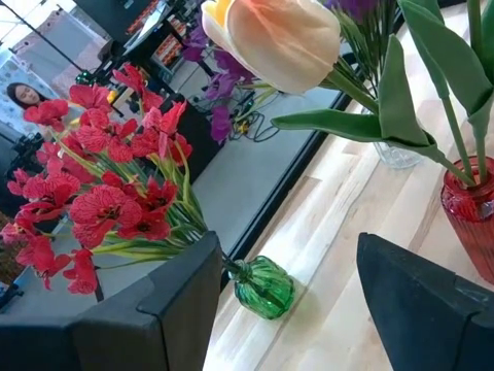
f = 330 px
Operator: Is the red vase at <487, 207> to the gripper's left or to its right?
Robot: Going by the photo, right.
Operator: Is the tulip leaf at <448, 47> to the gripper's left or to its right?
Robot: Going by the photo, right.
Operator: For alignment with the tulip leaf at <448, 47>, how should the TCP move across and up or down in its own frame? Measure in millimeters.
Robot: Aligning the claw with the tulip leaf at <448, 47> in the tool frame takes 74 mm to the right and 64 mm up.
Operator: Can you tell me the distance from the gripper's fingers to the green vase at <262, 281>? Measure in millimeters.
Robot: About 315 mm.
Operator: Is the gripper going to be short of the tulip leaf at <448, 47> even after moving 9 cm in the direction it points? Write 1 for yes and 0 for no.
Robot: 0
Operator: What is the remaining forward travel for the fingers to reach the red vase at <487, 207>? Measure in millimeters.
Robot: 113 mm from the fingertips.
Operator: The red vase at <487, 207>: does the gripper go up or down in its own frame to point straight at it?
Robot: For pointing at the red vase at <487, 207>, the required vertical shift in the gripper frame is down.
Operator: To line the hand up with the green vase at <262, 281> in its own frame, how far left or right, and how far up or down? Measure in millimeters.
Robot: Shift 8 mm to the left and 192 mm down.
